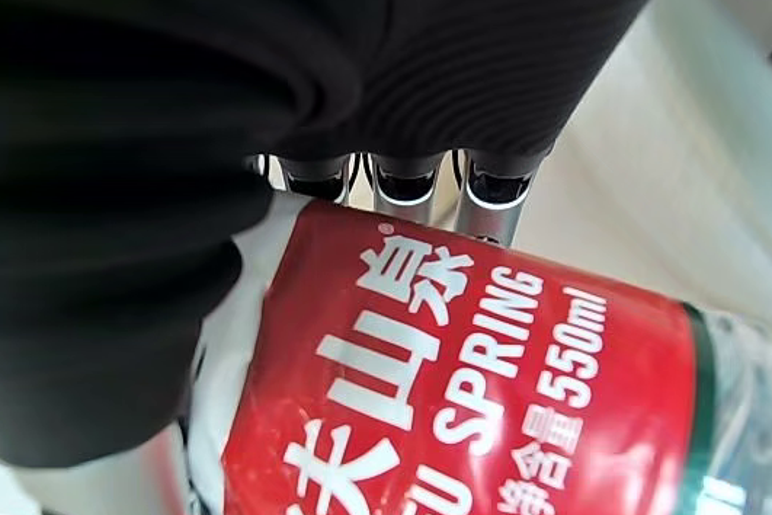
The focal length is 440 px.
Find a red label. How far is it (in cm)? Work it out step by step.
Pixel: (454, 457)
Endpoints: (244, 393), (672, 509)
Size in pixels = √((672 - 244)² + (509 - 393)²) = 443 px
Actual size ≈ 7.2 cm
Depth = focal length · actual size / size in pixels = 440 · 7.2 / 443 = 7.2 cm
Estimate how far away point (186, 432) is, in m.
0.08
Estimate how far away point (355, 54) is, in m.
0.05
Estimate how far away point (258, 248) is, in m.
0.09
